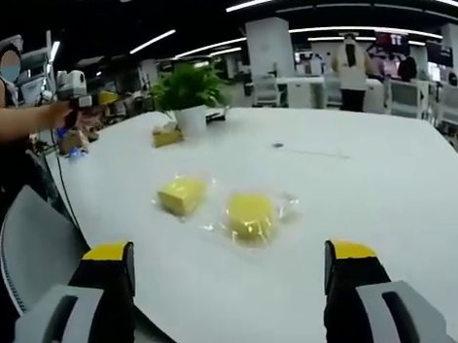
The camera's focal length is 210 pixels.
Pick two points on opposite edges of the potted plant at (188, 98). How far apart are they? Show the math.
Actual size ~ 26.0 cm
Opposite edges: (174, 113), (214, 72)
Apparent size = sqrt((214 - 174)**2 + (113 - 72)**2) = 57 px
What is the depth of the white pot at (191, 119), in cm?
93.0
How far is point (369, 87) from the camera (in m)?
2.298
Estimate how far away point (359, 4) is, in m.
3.228
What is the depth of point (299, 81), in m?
2.885
